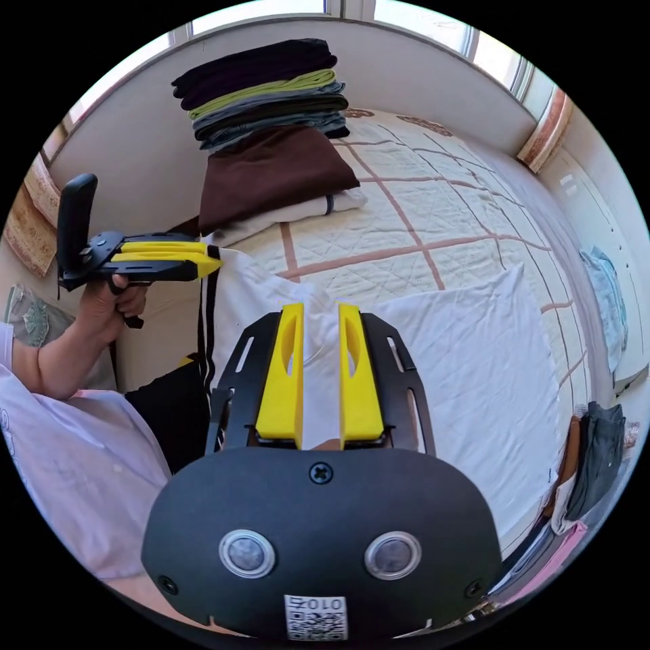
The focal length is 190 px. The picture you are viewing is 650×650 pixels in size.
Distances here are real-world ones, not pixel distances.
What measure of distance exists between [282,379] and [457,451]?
0.763 ft

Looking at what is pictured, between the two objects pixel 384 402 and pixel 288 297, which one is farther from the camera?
pixel 288 297

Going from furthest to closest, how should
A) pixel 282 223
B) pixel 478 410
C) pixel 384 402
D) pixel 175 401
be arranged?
pixel 175 401 > pixel 282 223 > pixel 478 410 > pixel 384 402

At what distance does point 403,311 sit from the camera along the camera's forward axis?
20.8cm

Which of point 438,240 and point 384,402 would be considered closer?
point 384,402

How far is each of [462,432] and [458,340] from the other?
0.113 metres

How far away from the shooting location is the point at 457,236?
248 mm

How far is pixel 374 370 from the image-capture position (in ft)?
0.268

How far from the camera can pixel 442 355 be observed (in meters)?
0.196

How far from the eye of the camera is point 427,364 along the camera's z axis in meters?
0.193

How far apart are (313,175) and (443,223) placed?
0.730 ft

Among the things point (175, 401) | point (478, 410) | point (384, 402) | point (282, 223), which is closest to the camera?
point (384, 402)

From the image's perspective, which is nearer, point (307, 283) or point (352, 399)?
point (352, 399)

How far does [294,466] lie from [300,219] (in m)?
0.276

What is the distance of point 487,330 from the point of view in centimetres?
20.8

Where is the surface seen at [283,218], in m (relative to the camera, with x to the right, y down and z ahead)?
(-0.056, -0.153, 0.223)

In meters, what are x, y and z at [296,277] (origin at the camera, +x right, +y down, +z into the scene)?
(-0.033, -0.064, 0.215)

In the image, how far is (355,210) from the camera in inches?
9.77

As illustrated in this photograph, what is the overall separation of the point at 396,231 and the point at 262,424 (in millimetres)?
285

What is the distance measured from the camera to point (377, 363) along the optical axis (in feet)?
0.275

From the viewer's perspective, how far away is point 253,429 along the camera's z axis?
2.46 inches

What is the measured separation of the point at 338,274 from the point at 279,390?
0.175m

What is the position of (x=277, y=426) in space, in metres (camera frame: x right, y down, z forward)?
(-0.017, 0.033, 0.062)
